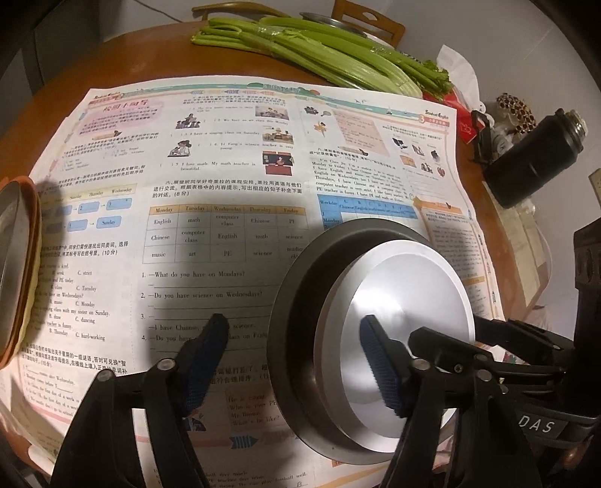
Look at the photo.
Okay, the spot at (363,123) versus the spot at (226,420): which one's closer to the camera?
=> the spot at (226,420)
What's the as-the-crow-flies distance from the spot at (172,264) to the spot at (416,186) (centimeters)?
=> 25 centimeters
How much more distant from the viewpoint is the spot at (376,65) than the spot at (172,264) (centimeters)?
=> 11 centimeters
Could you check which is nearer to the camera, the spot at (337,145) or the spot at (110,246)?
=> the spot at (110,246)
